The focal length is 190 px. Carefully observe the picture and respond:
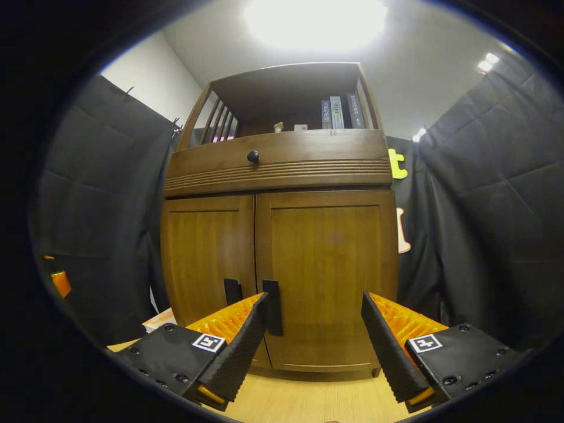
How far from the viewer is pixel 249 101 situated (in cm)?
71.4

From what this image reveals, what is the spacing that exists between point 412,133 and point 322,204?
1540mm

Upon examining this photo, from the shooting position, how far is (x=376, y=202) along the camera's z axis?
1.014 ft

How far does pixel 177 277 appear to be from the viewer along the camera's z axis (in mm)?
431

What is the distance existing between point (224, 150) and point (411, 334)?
49.4cm

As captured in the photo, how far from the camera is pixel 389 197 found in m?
0.302

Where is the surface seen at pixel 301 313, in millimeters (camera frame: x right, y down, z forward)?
(29, 232, 328)

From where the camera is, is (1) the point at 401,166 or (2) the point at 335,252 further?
(1) the point at 401,166

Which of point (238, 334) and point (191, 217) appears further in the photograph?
point (191, 217)

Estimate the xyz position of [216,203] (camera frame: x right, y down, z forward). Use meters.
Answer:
(-0.151, -0.021, 0.413)

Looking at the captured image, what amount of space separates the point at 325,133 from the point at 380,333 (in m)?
0.401

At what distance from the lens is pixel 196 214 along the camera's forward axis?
1.407 ft

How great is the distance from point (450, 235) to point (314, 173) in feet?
2.686

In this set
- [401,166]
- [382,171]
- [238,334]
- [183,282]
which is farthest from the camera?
[401,166]

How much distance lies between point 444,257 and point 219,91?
1375 mm

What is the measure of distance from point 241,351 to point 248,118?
0.991 meters

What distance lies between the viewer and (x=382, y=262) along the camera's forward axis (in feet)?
0.951

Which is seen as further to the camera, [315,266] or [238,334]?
[315,266]

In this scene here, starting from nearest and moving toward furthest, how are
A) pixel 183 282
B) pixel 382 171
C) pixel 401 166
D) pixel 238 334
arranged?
pixel 238 334 → pixel 382 171 → pixel 183 282 → pixel 401 166

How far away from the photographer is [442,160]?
720mm

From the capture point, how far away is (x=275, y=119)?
2.650 feet

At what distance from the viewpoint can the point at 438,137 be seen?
0.738 meters

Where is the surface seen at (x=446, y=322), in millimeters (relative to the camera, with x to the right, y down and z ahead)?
(722, 595, 464)
